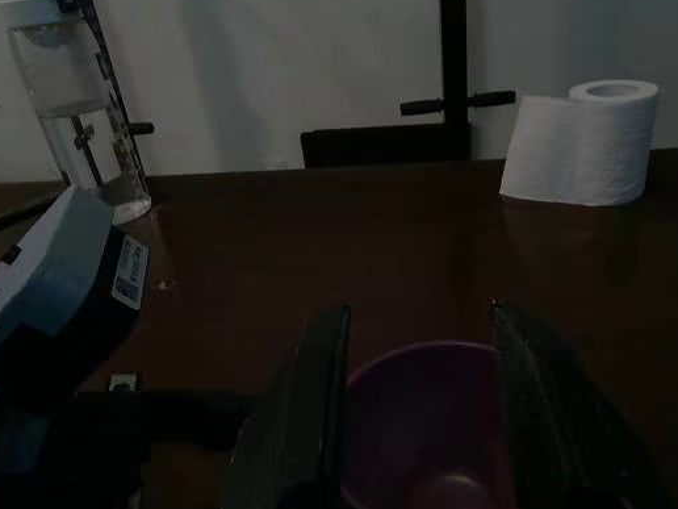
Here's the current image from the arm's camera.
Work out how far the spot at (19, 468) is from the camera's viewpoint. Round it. 16 cm
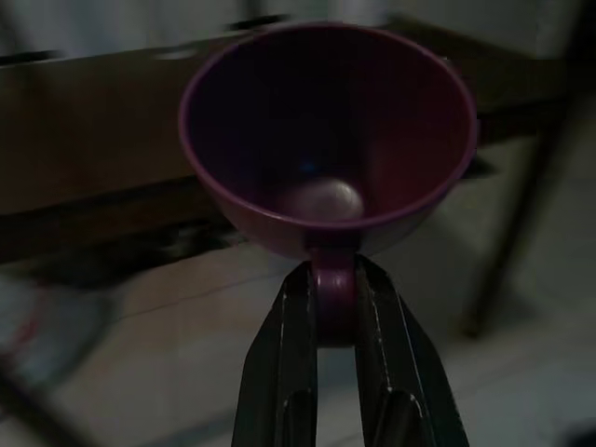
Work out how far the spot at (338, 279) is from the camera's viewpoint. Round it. 9 cm
